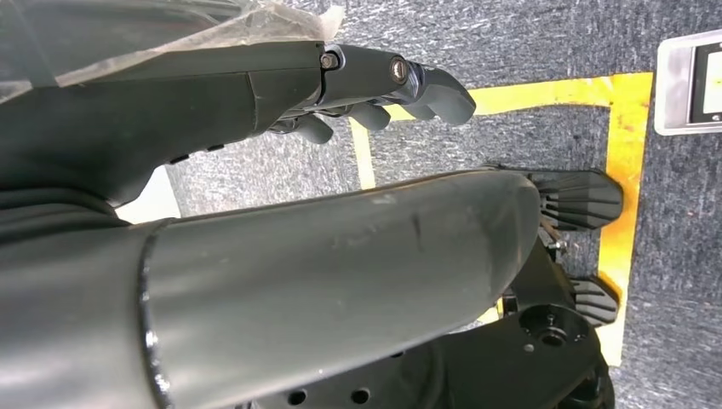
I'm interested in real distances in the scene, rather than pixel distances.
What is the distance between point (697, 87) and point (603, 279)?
285 mm

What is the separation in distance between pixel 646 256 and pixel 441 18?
46.0 centimetres

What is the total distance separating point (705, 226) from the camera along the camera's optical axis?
0.463 metres

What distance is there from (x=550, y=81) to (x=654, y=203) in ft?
0.703

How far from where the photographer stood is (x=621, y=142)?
1.585 feet

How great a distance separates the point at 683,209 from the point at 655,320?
0.583ft

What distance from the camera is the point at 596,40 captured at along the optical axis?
46.2cm

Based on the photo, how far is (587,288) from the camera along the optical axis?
1.852 ft

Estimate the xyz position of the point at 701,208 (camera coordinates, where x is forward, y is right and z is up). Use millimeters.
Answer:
(458, 428, 0)

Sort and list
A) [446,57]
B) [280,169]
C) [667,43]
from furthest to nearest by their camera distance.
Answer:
[280,169], [446,57], [667,43]

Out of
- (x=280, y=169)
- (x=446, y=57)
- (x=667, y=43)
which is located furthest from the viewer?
(x=280, y=169)

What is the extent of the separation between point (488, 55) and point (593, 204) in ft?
0.868

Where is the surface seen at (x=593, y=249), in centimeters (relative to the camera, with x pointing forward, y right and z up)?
(54.9, 34.9, -6.2)

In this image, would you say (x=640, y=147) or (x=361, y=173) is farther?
(x=361, y=173)

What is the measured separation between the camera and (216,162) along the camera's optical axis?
107.6 cm

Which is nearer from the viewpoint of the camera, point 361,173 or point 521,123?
point 521,123

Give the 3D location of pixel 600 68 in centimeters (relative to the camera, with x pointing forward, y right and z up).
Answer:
(46.9, 30.7, 18.0)

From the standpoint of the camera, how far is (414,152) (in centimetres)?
67.5

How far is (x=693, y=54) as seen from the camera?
0.412 meters

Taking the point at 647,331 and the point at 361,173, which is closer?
the point at 647,331

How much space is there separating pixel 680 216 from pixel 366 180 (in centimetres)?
50.5

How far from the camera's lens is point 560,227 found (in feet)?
1.818

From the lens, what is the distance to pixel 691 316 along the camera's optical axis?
1.656 feet
